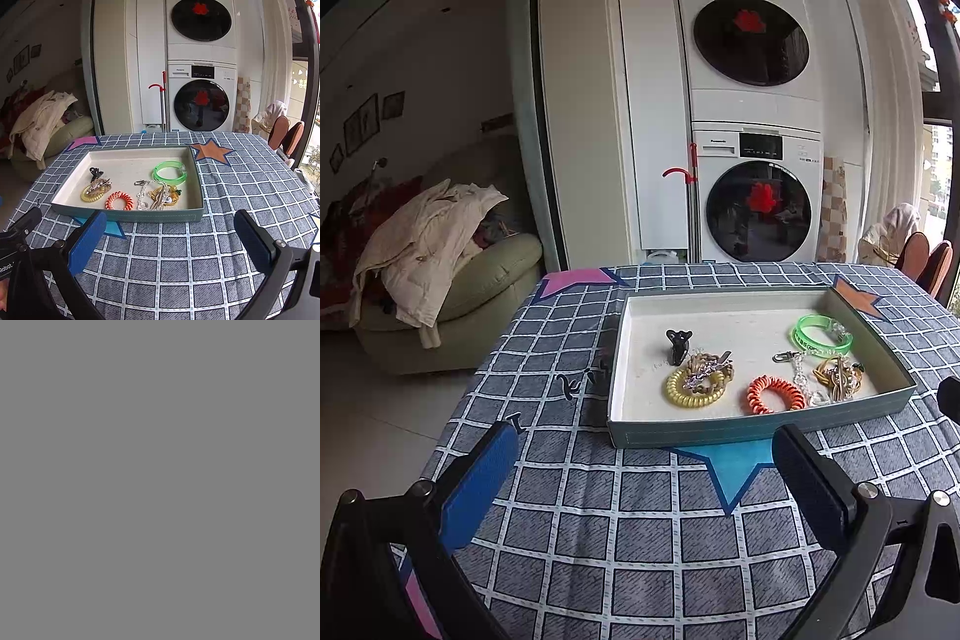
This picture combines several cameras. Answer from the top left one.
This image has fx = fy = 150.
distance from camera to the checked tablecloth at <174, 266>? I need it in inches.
6.7 in
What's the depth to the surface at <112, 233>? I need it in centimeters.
22.1 cm
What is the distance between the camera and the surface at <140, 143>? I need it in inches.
19.3 in
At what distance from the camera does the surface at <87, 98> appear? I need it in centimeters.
116.8 cm
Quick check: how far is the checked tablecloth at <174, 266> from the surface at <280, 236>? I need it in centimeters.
18.8 cm
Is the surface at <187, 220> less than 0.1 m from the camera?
no
